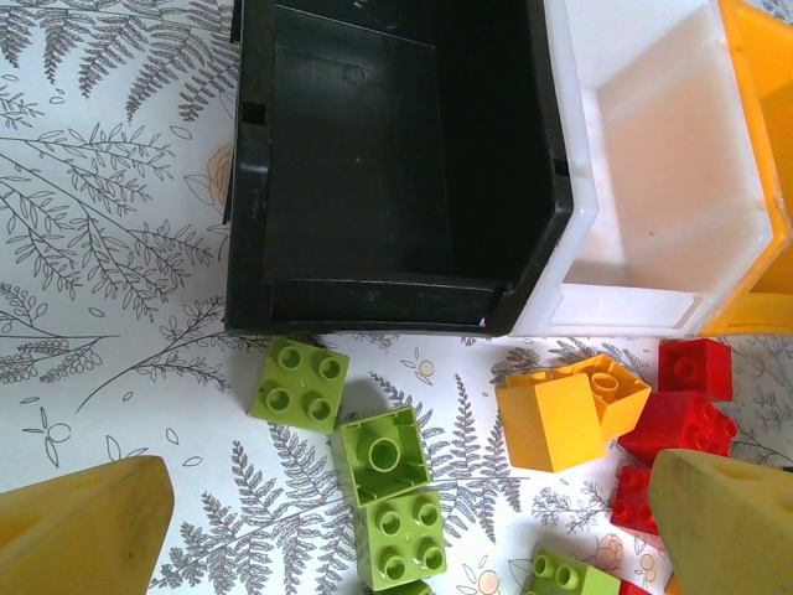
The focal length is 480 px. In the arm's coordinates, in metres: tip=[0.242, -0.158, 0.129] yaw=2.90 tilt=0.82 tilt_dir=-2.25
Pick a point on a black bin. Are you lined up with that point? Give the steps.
Black bin: at (249, 186)
Spot straight below the gripper: (290, 454)
Gap right in the image ≈ -0.030 m
Gap up in the image ≈ 0.080 m
Image right, in the arm's axes = (cos(yaw), sin(yaw)) = (cos(2.90), sin(2.90)) = (-0.971, 0.239)
Image up, in the arm's axes = (-sin(yaw), cos(yaw)) = (-0.239, -0.971)
Move = gap right × image right + gap up × image up = -0.030 × (-0.971, 0.239) + 0.080 × (-0.239, -0.971) = (0.010, -0.085) m
New position = tip + move = (0.242, -0.158) + (0.010, -0.085) = (0.252, -0.243) m
Distance to move = √(0.010² + (-0.085)²) = 0.086 m
Lined up (within 0.02 m)? 0.086 ≥ 0.02, so no
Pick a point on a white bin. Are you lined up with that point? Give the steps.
White bin: at (644, 304)
Spot straight below the gripper: (290, 454)
Gap right in the image ≈ 0.163 m
Gap up in the image ≈ 0.067 m
Image right, in the arm's axes = (cos(yaw), sin(yaw)) = (cos(2.90), sin(2.90)) = (-0.971, 0.239)
Image up, in the arm's axes = (-sin(yaw), cos(yaw)) = (-0.239, -0.971)
Move = gap right × image right + gap up × image up = 0.163 × (-0.971, 0.239) + 0.067 × (-0.239, -0.971) = (-0.174, -0.026) m
New position = tip + move = (0.242, -0.158) + (-0.174, -0.026) = (0.068, -0.184) m
Distance to move = √((-0.174)² + (-0.026)²) = 0.176 m
Lined up (within 0.02 m)? 0.176 ≥ 0.02, so no
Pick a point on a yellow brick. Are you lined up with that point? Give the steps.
Yellow brick: at (556, 423)
Spot straight below the gripper: (290, 454)
Gap right in the image ≈ 0.110 m
Gap up in the image ≈ 0.011 m
Image right, in the arm's axes = (cos(yaw), sin(yaw)) = (cos(2.90), sin(2.90)) = (-0.971, 0.239)
Image up, in the arm's axes = (-sin(yaw), cos(yaw)) = (-0.239, -0.971)
Move = gap right × image right + gap up × image up = 0.110 × (-0.971, 0.239) + 0.011 × (-0.239, -0.971) = (-0.109, 0.016) m
New position = tip + move = (0.242, -0.158) + (-0.109, 0.016) = (0.133, -0.142) m
Distance to move = √((-0.109)² + 0.016²) = 0.110 m
Lined up (within 0.02 m)? 0.110 ≥ 0.02, so no
